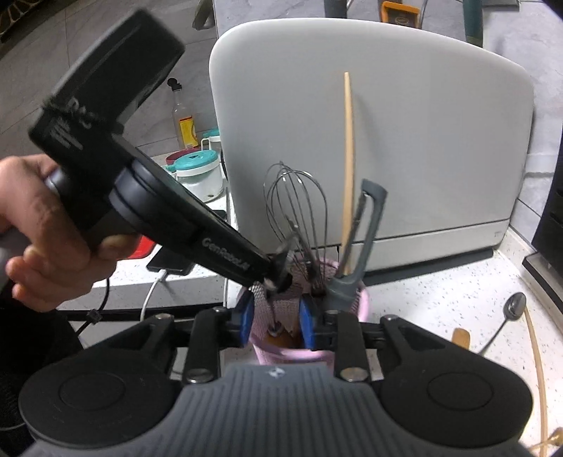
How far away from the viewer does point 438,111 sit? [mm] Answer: ~171 mm
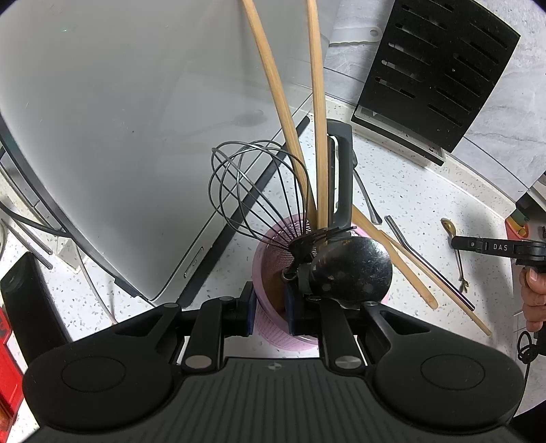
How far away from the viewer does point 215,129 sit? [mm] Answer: ~132 mm
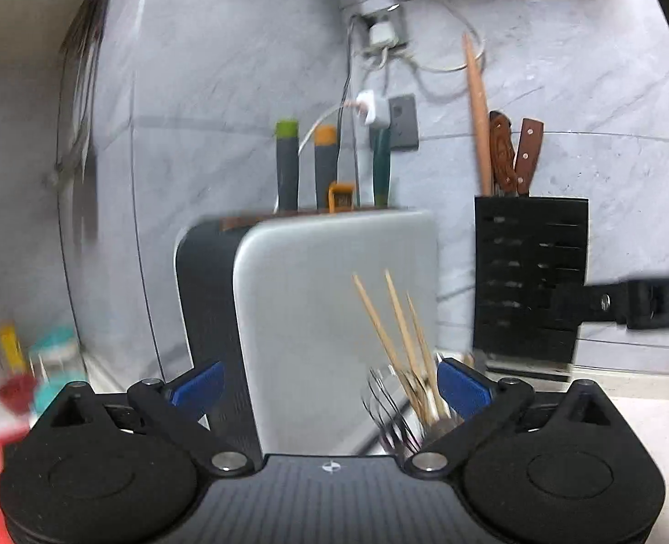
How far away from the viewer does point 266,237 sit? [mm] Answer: ~206 mm
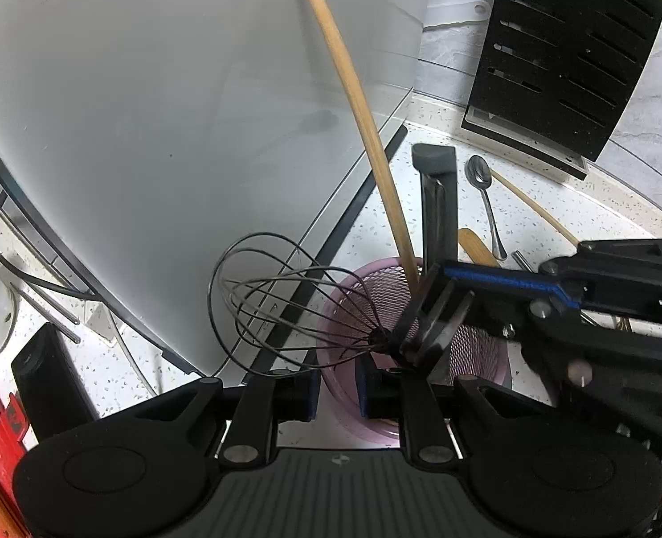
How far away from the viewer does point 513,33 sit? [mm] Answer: ~206 mm
